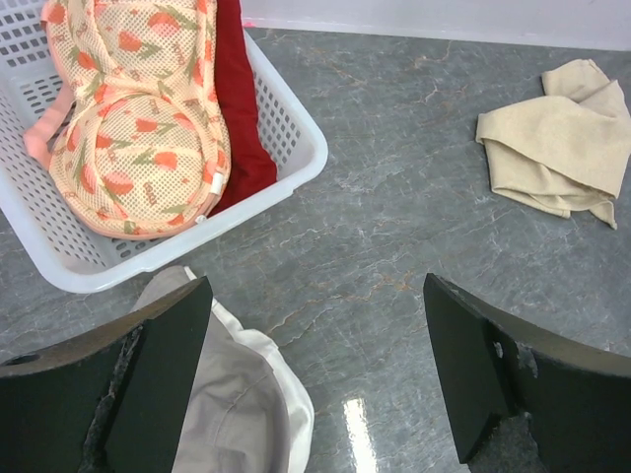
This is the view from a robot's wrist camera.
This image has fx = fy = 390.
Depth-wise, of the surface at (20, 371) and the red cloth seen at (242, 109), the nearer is the surface at (20, 371).
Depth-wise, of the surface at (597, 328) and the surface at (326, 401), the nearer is the surface at (326, 401).
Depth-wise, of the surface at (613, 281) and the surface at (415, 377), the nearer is the surface at (415, 377).
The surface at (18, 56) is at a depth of 41.8cm.
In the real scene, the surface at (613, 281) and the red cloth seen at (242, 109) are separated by 54.3cm, point to point.
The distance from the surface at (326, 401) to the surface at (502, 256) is 29.4cm.
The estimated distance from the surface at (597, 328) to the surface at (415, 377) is 27.1cm.
